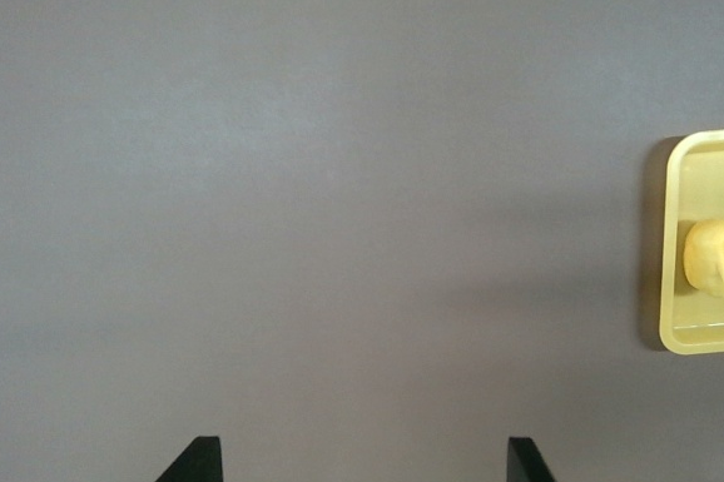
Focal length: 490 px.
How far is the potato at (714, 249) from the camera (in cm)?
56.6
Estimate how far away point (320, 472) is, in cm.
66.2
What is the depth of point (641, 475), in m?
0.652
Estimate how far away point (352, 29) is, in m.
0.529
